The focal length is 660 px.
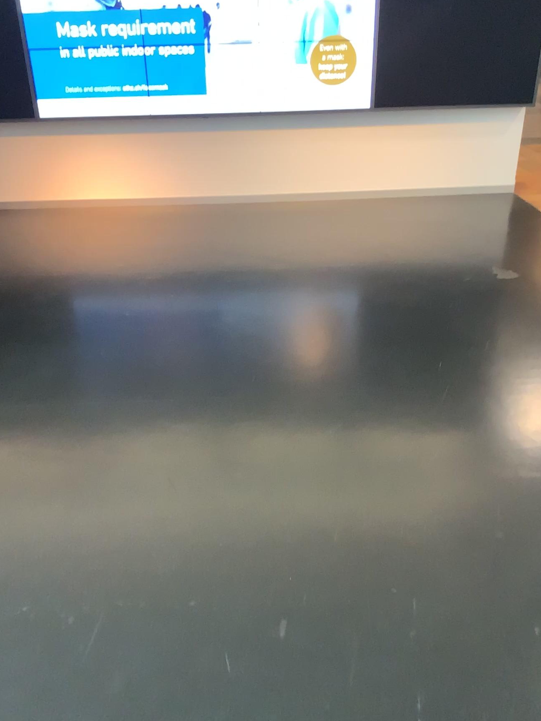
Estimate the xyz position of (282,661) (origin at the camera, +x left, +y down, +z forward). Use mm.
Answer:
(-38, 930, 2067)

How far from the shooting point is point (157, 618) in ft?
7.26

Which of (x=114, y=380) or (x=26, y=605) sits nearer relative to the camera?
(x=26, y=605)

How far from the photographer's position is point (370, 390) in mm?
3537

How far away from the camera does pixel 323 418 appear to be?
130 inches

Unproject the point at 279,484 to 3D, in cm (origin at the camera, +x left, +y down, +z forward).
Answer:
(-4, 53, 284)

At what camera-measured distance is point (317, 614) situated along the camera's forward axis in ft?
7.28

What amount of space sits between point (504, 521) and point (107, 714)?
62.8 inches

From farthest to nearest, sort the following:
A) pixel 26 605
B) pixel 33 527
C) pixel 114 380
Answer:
pixel 114 380 → pixel 33 527 → pixel 26 605

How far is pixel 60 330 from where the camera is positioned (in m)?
4.19

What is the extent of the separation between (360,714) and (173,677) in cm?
56

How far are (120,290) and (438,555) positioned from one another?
315 cm

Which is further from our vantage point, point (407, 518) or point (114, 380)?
point (114, 380)

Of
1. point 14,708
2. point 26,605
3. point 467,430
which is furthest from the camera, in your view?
point 467,430

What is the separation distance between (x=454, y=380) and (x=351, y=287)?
141cm

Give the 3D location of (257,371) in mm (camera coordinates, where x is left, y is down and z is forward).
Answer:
(71, 62, 3724)

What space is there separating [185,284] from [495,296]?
2.21 m

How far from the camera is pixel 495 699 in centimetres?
196

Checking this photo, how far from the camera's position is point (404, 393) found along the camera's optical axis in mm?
3505

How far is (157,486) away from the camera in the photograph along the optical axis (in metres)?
2.82

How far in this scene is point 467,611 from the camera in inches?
87.8

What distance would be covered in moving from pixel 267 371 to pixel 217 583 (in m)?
1.57
